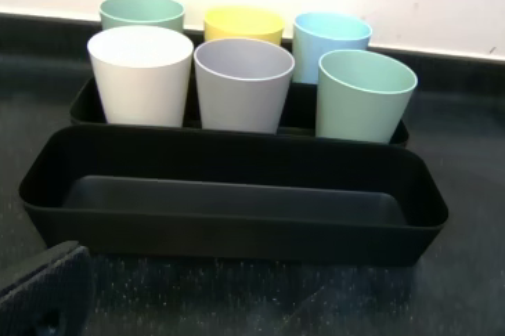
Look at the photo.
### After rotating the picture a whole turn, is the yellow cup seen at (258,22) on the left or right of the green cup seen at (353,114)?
Left

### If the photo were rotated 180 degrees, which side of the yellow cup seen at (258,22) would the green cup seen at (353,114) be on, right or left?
Left

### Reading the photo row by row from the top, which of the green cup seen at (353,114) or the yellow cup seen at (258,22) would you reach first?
The yellow cup

